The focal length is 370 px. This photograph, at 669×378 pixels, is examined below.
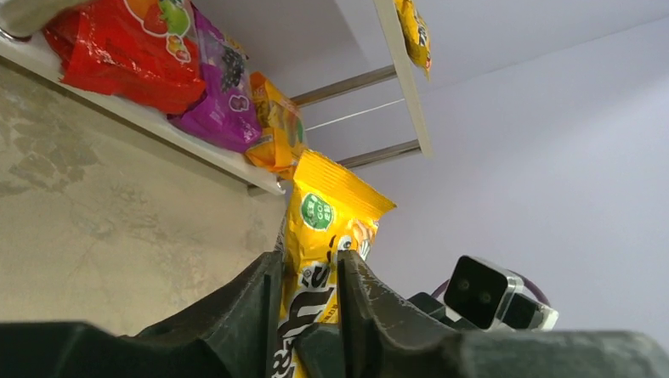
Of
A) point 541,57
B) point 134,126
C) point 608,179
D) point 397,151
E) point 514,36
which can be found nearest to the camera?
point 134,126

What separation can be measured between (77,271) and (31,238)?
5.2 cm

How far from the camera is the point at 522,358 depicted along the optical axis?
3.2 centimetres

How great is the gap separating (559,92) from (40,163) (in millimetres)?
888

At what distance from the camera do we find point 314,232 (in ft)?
0.476

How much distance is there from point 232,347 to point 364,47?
2.400 feet

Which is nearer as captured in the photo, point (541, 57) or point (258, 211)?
point (258, 211)

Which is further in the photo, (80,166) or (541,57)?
(541,57)

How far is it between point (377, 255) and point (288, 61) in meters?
0.445

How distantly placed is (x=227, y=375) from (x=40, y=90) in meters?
0.419

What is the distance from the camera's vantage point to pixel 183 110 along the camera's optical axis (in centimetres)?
39.8

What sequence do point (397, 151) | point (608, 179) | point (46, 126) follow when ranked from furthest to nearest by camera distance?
1. point (608, 179)
2. point (397, 151)
3. point (46, 126)

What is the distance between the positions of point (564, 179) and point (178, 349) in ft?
2.676

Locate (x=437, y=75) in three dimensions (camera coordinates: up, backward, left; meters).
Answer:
(0.258, -0.836, -0.233)

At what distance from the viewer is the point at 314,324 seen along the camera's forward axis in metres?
0.154

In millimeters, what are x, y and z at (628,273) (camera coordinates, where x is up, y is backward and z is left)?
(-146, -630, -510)

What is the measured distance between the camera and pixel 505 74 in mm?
829

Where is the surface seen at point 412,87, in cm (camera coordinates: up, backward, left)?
(11.5, -41.8, -8.9)

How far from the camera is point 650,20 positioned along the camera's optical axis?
0.763 m

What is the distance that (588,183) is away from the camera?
69.7 centimetres

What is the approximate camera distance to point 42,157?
342 mm

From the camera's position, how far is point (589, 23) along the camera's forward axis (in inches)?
29.63

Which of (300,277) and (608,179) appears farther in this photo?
(608,179)
